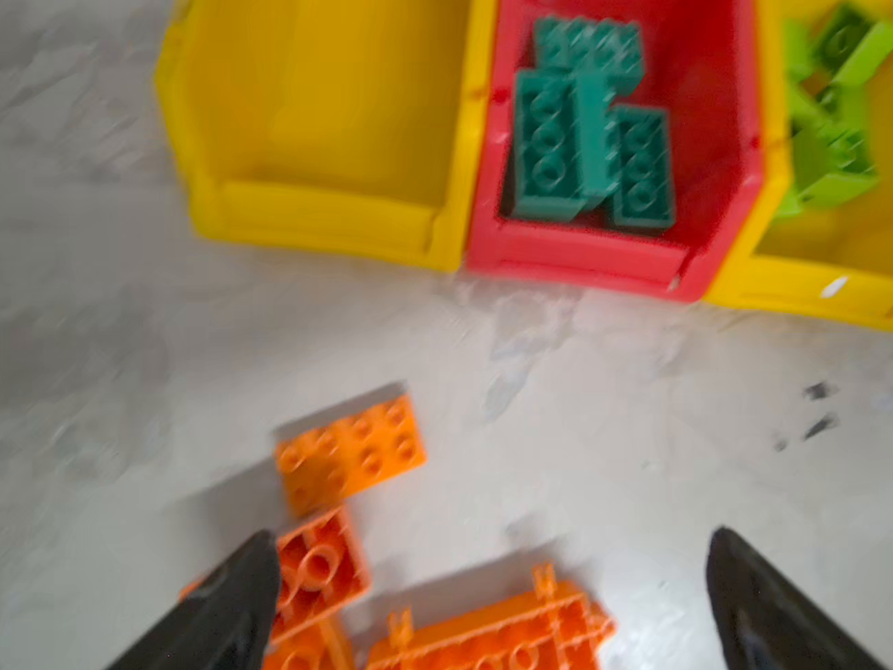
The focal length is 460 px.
Q: Tap the studs-up green brick @ x=579, y=45 on its side farthest from the orange brick @ x=363, y=449. Does it scoot left or right as the camera sees it?
A: left
Q: To extend this photo's scene beyond the orange brick @ x=363, y=449, continuing away from the gripper, should I add canvas on the right or left edge?
A: left
Q: Cropping slivers off the image's lower edge, which object is lost sooner, the studs-up green brick @ x=579, y=45 or the orange brick @ x=363, y=449?
A: the orange brick
